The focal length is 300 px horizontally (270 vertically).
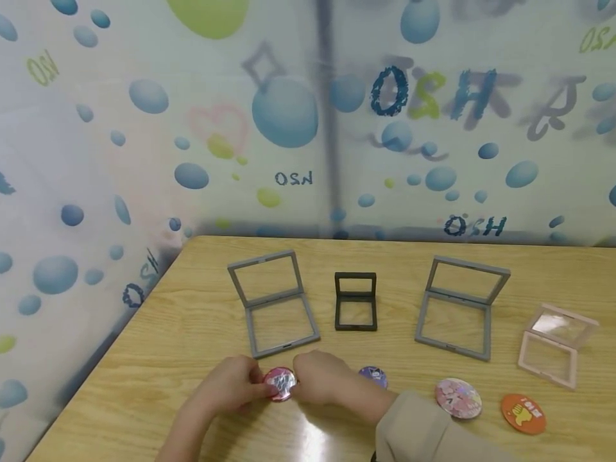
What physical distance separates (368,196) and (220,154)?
12.39 inches

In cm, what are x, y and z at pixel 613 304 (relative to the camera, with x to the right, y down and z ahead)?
(51.6, 13.9, 47.9)

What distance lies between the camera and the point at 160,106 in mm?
562

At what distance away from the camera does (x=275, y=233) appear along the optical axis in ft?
2.46

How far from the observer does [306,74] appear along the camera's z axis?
0.48 metres

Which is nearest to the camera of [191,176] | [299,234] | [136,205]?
[136,205]

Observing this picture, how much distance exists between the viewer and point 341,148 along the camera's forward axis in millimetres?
577

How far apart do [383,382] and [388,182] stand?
0.40 metres

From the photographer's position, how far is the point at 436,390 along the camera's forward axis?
0.40 metres

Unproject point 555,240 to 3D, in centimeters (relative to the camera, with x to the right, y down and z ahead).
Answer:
(53.9, 2.3, 62.6)

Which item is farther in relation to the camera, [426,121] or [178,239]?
[178,239]

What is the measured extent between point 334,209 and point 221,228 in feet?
0.93

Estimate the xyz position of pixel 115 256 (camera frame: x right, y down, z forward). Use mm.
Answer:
(-320, 47, 536)

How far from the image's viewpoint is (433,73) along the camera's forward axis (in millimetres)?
468

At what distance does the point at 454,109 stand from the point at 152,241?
627mm

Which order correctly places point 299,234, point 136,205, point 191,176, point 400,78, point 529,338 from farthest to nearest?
1. point 299,234
2. point 191,176
3. point 136,205
4. point 400,78
5. point 529,338

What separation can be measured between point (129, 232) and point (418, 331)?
0.53 meters

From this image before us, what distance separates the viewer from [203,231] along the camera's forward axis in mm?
750

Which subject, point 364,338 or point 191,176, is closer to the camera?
point 364,338

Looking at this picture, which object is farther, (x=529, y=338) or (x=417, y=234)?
(x=417, y=234)

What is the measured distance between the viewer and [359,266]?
1.962ft

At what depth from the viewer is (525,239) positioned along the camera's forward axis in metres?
0.64

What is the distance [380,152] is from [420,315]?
13.48 inches
